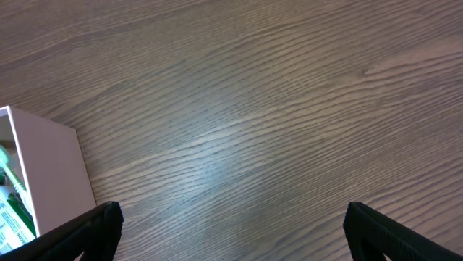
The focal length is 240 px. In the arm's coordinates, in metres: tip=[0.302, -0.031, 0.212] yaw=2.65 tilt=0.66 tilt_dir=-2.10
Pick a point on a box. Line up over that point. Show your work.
Box: pixel (42, 141)
Where the gripper would land: (225, 194)
Offset right in the picture ≈ -0.199 m
Offset up in the picture ≈ 0.057 m
Picture right, in the arm's axes = (cos(yaw), sin(yaw)) = (cos(2.65), sin(2.65)) = (-0.882, 0.472)
Picture up, in the arm's axes = (-sin(yaw), cos(yaw)) = (-0.472, -0.882)
Move = offset right × picture right + offset up × picture up = -0.199 × (-0.882, 0.472) + 0.057 × (-0.472, -0.882) = (0.149, -0.144) m
New position = tip + move = (0.302, -0.031) + (0.149, -0.144) = (0.451, -0.175) m
Distance to move = √(0.149² + (-0.144)²) = 0.207 m
Lined up already (within 0.02 m)? 0.207 ≥ 0.02, so no
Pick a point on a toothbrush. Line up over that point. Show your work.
Toothbrush: pixel (15, 178)
Where the gripper would land: (225, 194)
Offset right in the picture ≈ -0.244 m
Offset up in the picture ≈ 0.017 m
Picture right, in the arm's axes = (cos(yaw), sin(yaw)) = (cos(2.65), sin(2.65)) = (-0.882, 0.472)
Picture up, in the arm's axes = (-sin(yaw), cos(yaw)) = (-0.472, -0.882)
Move = offset right × picture right + offset up × picture up = -0.244 × (-0.882, 0.472) + 0.017 × (-0.472, -0.882) = (0.207, -0.130) m
New position = tip + move = (0.302, -0.031) + (0.207, -0.130) = (0.509, -0.161) m
Distance to move = √(0.207² + (-0.130)²) = 0.244 m
Lined up already (within 0.02 m)? 0.244 ≥ 0.02, so no
